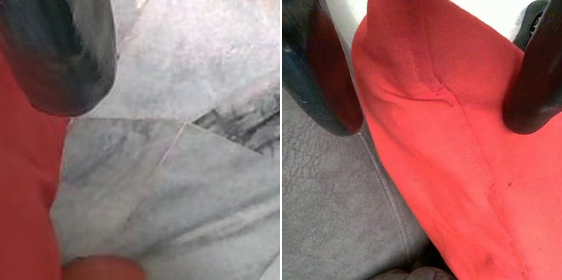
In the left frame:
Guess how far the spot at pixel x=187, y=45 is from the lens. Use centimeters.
68.2 cm.
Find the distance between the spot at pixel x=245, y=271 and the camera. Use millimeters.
917 mm.
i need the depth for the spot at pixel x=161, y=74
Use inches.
27.5 in.
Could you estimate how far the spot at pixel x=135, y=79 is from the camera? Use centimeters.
69.8 cm.
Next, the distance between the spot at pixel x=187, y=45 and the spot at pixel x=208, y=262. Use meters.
0.397 m.
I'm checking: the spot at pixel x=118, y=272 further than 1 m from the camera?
No.
